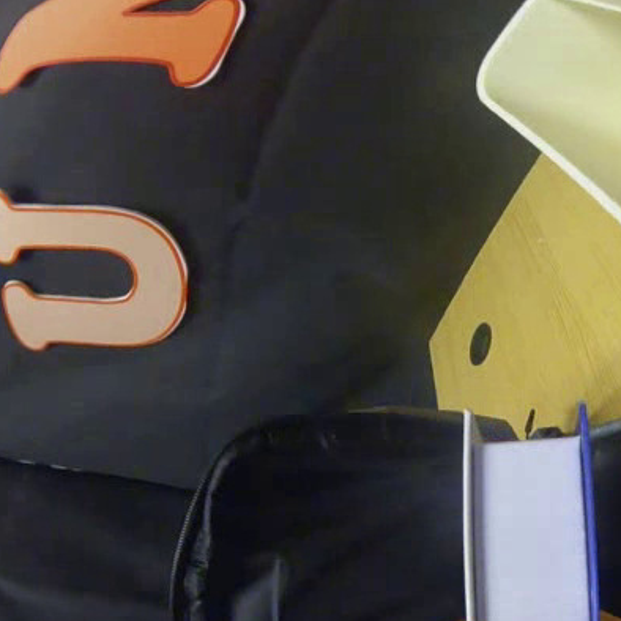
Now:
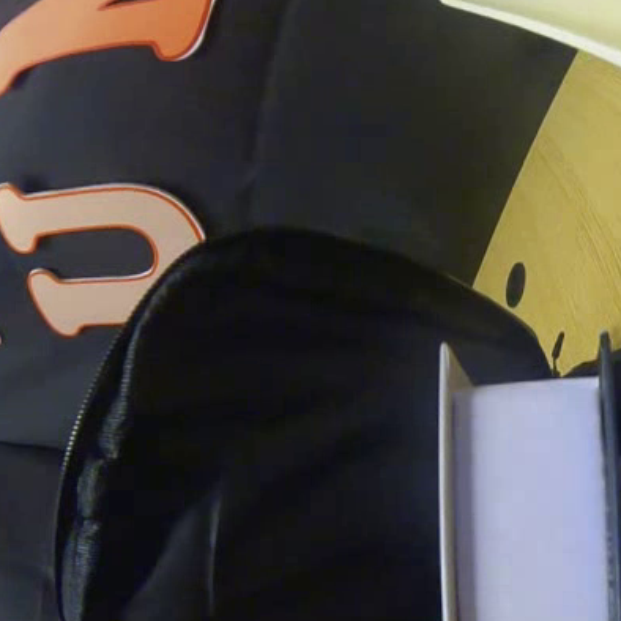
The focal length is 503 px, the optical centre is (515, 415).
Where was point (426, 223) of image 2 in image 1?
[395, 272]
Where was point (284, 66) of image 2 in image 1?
[291, 111]
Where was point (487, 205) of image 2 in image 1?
[455, 260]
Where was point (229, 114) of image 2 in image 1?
[230, 151]
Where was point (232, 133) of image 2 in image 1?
[230, 170]
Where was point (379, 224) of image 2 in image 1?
[353, 271]
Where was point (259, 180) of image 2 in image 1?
[248, 219]
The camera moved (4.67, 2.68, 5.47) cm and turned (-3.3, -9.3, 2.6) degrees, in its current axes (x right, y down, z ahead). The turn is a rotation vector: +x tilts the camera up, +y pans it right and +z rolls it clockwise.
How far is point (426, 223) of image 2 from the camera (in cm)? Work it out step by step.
In image 1: (395, 272)
Lens distortion: too large to triangulate
Depth: about 58.2 cm
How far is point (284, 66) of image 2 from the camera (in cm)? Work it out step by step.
In image 1: (291, 111)
Lens distortion: too large to triangulate
Depth: about 33.3 cm
